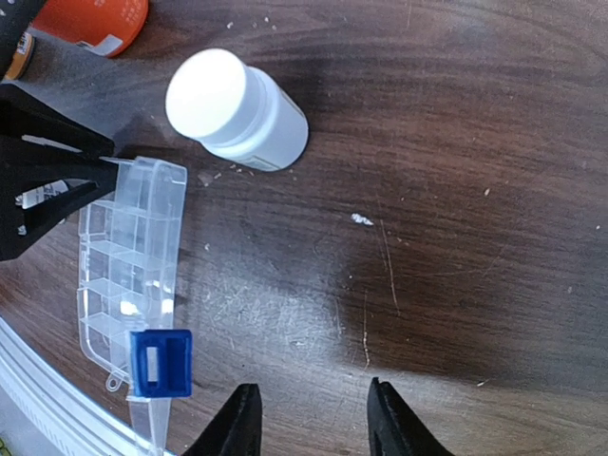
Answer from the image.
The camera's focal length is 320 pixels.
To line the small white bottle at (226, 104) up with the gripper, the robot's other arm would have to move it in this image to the right.
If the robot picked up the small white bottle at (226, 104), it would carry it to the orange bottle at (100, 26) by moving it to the left in the frame.
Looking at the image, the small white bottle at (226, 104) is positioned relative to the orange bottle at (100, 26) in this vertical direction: down.
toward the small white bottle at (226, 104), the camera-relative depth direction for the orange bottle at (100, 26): closer
